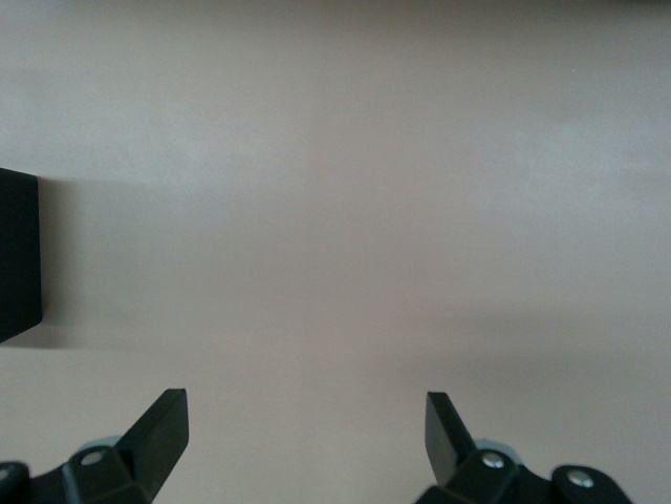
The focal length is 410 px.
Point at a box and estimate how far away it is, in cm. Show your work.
Pixel: (18, 258)
Endpoints: (21, 172), (21, 332)
Apparent size = 332 − 172 = 160 px
Actual size ≈ 21.7 cm
Depth = focal length × actual size / apparent size = 410 × 21.7 / 160 = 55.6 cm
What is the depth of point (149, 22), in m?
0.56
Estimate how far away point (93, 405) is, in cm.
61.0
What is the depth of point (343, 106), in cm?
56.5
